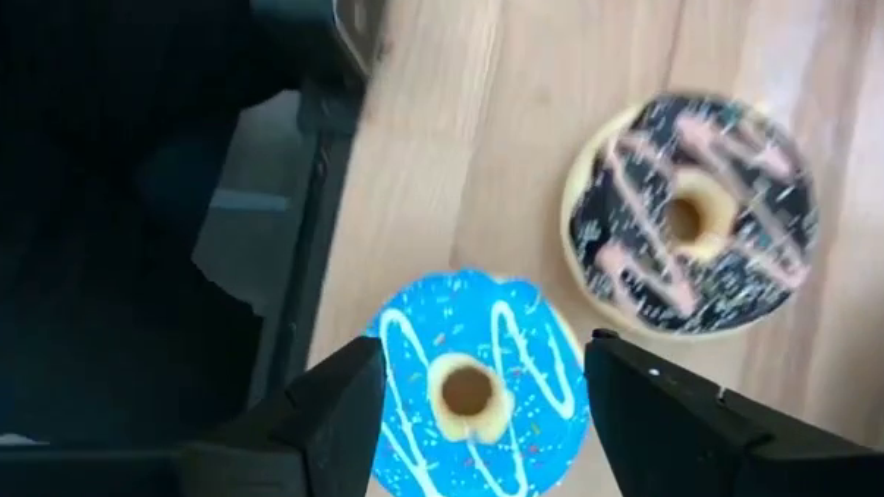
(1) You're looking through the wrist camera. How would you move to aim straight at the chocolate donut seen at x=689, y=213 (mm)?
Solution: Move 75 millimeters to the right and 16 millimeters up to align with the chocolate donut seen at x=689, y=213.
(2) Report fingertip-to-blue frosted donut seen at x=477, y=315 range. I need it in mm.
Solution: 43 millimeters, roughly.
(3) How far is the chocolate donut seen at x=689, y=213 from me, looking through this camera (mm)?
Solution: 161 millimeters or so.
